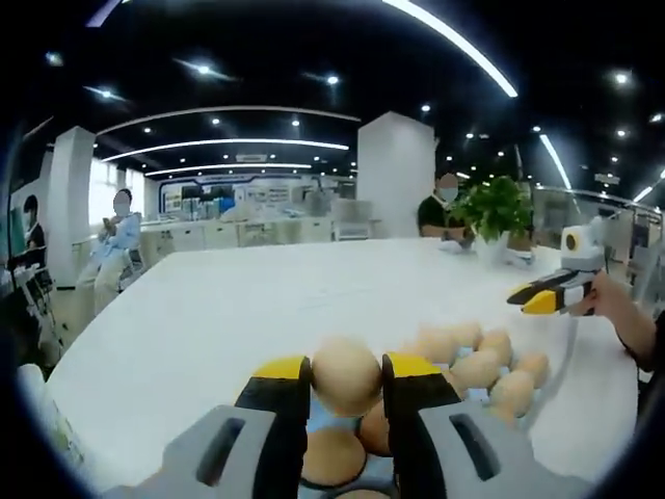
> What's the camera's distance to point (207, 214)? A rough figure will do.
457 cm
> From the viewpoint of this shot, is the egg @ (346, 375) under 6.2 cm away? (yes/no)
no
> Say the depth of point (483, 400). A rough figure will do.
11 cm
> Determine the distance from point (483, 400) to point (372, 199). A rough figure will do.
384 cm
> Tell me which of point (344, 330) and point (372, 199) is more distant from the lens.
point (372, 199)
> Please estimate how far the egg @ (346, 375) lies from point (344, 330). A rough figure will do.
22 cm
